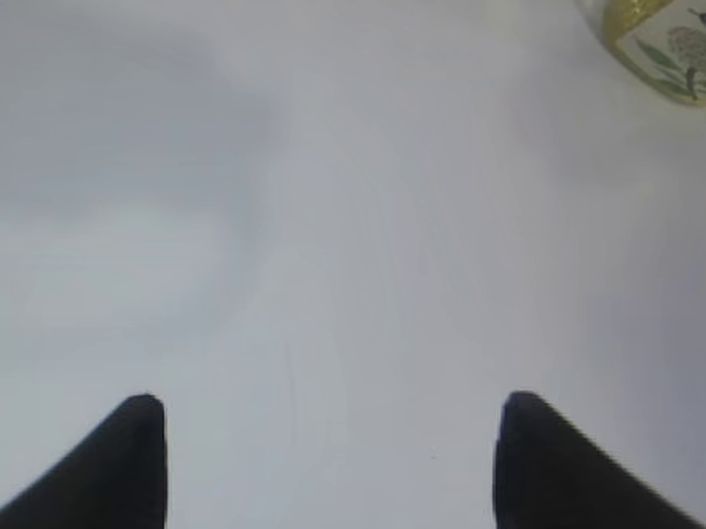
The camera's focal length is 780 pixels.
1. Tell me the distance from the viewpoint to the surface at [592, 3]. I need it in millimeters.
That's 302mm.
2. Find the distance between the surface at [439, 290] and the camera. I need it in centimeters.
Estimated at 30.4cm.
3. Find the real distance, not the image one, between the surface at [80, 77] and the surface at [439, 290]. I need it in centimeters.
About 15.9cm apart.
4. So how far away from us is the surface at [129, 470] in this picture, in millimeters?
It's 98mm away.
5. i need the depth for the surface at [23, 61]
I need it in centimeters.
The surface at [23, 61] sits about 29.1cm away.
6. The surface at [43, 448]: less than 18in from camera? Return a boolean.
true
